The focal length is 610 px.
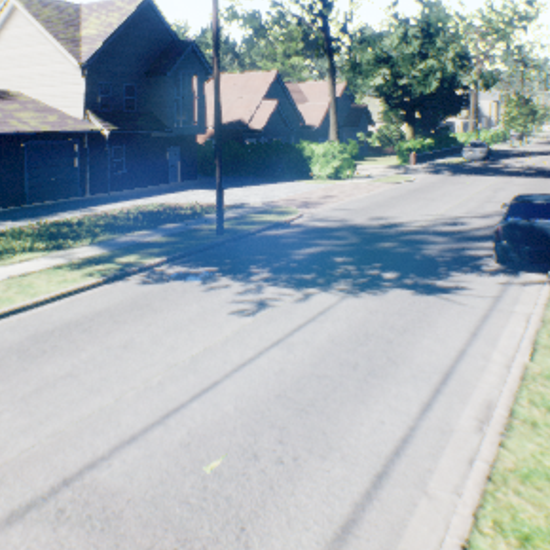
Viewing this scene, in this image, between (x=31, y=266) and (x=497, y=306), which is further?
(x=31, y=266)

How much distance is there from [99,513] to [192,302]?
6700 mm

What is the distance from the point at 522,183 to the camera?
34.4 m

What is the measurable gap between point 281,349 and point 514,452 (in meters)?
3.97

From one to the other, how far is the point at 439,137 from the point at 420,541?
55.9 m

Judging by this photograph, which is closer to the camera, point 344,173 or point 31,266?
point 31,266

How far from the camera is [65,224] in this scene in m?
22.0

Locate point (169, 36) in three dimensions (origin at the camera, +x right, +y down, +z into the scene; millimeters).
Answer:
(-6565, -14827, 35305)

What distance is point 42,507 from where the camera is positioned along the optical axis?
6.21 meters

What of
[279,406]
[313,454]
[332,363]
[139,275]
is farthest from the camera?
[139,275]

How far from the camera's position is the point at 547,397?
8312mm

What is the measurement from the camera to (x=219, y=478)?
672 cm

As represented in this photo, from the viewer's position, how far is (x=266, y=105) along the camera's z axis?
148 feet

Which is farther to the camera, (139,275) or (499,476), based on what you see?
(139,275)

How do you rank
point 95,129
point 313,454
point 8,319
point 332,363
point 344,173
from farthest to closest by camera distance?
1. point 344,173
2. point 95,129
3. point 8,319
4. point 332,363
5. point 313,454

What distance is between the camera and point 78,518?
6.06m

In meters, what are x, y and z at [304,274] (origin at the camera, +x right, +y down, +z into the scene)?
(0.66, -0.14, 14.85)

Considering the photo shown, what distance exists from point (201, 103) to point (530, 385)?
32237 millimetres

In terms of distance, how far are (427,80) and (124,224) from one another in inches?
1546

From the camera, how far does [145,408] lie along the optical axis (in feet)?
26.8

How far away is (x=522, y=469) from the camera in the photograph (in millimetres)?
6750

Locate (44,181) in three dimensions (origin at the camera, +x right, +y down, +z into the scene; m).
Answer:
(-11.29, -4.66, 28.66)

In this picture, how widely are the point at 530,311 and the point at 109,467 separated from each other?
8451mm
